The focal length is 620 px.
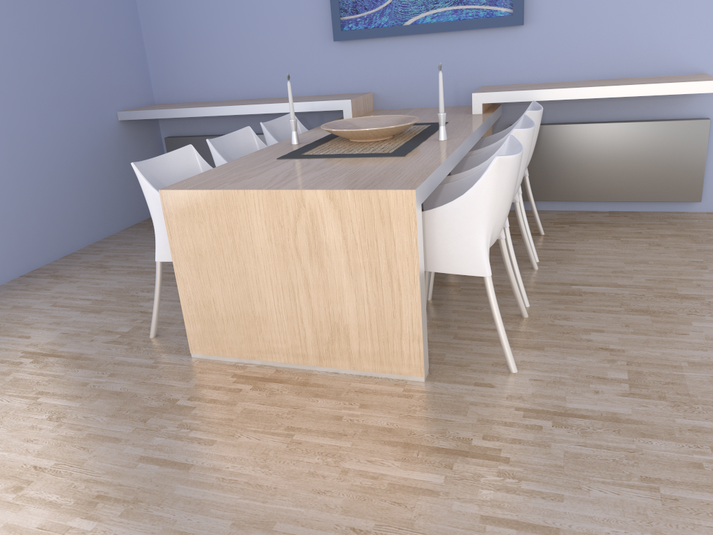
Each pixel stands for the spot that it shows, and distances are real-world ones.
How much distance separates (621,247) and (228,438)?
2.43 meters

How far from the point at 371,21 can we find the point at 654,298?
8.28 feet

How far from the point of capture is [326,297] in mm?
2268

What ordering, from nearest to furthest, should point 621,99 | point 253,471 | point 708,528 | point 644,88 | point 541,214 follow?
point 708,528 → point 253,471 → point 644,88 → point 621,99 → point 541,214

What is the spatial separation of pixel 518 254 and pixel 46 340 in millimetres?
2445

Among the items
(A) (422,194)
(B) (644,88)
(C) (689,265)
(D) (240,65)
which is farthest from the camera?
(D) (240,65)

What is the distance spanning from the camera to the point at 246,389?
91.1 inches

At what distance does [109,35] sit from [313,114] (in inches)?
61.2

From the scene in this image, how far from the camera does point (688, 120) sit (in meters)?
3.67

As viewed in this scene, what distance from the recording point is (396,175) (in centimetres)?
225

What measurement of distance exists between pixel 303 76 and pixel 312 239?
259cm

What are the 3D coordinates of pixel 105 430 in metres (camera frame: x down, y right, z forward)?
(0.56, -0.87, 2.13)

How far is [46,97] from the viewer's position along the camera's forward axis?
392cm

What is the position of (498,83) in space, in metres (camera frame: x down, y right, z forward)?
(-1.20, 0.93, 4.03)

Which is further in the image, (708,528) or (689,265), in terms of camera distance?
(689,265)

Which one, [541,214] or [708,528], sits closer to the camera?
[708,528]

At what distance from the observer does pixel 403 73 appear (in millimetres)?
4200

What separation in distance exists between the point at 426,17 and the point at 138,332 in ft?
8.66

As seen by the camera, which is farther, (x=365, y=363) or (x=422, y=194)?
(x=365, y=363)

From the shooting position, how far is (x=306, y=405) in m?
2.17

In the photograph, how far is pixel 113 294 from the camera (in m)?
3.37

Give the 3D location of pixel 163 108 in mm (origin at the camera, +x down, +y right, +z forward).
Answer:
(-1154, -1401, 4478)

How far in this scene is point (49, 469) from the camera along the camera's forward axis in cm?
195
